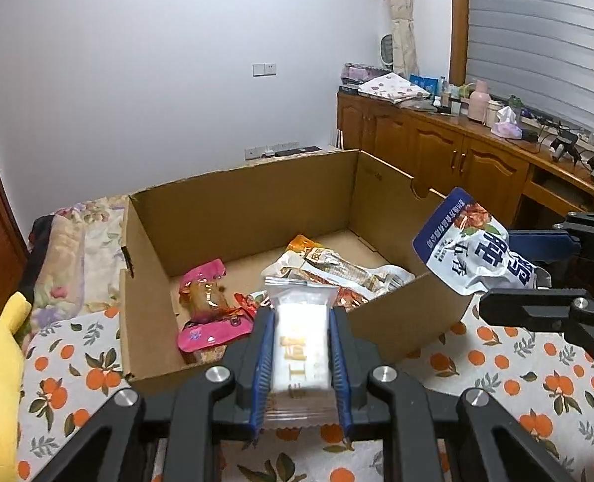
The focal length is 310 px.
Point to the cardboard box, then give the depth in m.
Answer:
(286, 215), 0.401 m

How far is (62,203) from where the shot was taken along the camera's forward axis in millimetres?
1631

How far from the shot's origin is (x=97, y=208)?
3.435ft

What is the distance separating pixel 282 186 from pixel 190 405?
0.332m

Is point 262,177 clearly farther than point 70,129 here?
No

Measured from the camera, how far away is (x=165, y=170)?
74.90 inches

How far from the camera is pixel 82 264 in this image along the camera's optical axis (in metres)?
0.762

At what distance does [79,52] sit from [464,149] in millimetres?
2236

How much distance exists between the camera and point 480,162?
124.7 cm

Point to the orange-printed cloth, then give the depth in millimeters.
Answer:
[496,363], 252 millimeters

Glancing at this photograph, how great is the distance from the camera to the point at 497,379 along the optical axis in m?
0.236

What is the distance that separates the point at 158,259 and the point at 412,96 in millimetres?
1794

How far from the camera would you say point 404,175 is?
0.334 metres

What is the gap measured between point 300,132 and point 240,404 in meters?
2.315

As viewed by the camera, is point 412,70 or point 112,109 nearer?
point 112,109

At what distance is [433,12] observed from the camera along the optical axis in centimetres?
147.1

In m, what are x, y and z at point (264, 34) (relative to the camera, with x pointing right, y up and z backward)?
(-0.226, 1.371, -1.681)

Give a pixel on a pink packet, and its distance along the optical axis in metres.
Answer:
(204,309), 0.291 metres

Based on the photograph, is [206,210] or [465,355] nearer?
[465,355]

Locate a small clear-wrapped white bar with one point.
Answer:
[301, 344]

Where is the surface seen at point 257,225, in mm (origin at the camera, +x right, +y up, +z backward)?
(-51, 20, -388)
